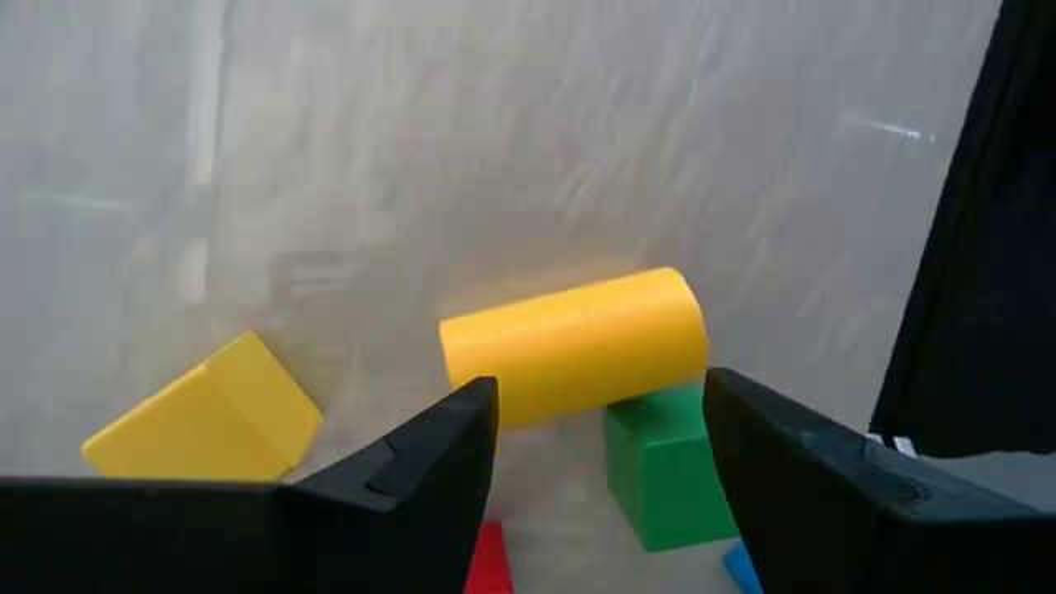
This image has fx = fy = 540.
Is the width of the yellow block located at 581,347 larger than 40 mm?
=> no
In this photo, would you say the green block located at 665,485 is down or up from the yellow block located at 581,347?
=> down
